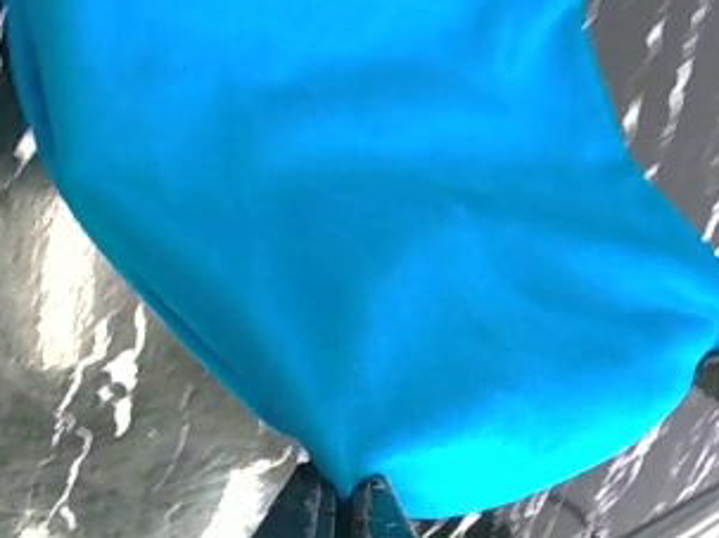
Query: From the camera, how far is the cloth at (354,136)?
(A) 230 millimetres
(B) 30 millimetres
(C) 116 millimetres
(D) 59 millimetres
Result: A
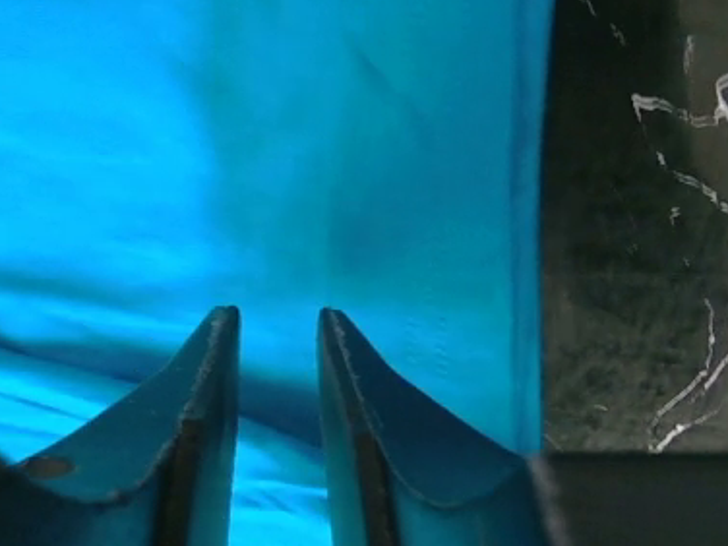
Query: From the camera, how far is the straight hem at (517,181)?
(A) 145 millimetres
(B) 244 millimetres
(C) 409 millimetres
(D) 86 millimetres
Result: A
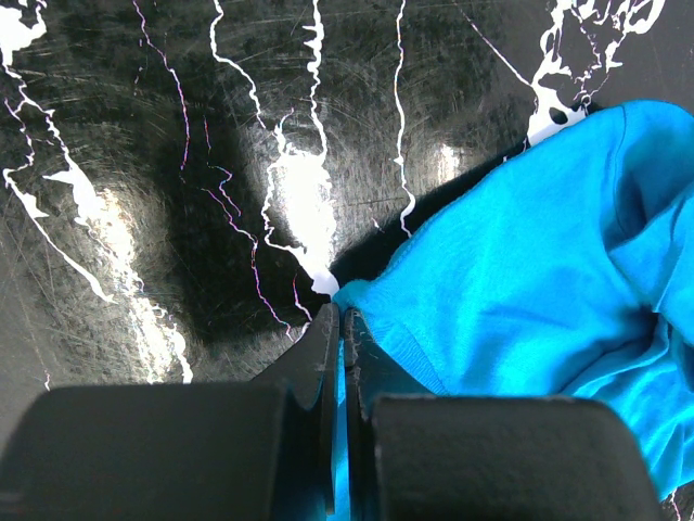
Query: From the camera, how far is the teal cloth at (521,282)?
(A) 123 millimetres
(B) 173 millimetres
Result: B
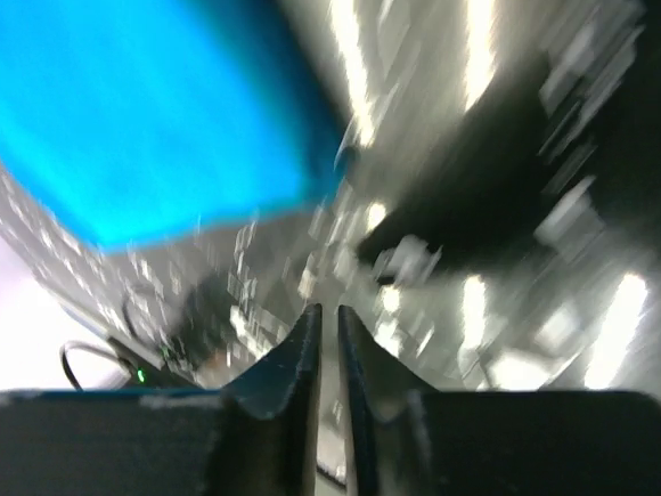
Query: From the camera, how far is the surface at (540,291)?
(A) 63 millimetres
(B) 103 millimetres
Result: B
